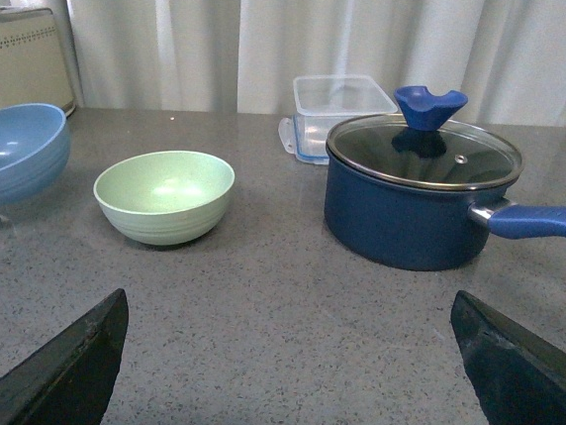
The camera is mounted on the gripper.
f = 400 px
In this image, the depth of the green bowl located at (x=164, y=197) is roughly 42.5 cm.
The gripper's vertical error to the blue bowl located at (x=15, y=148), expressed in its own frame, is 8.9 cm down.
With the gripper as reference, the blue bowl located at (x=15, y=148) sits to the left.
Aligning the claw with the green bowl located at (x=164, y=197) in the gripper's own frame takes 10.1 cm to the left and 13.0 cm down.
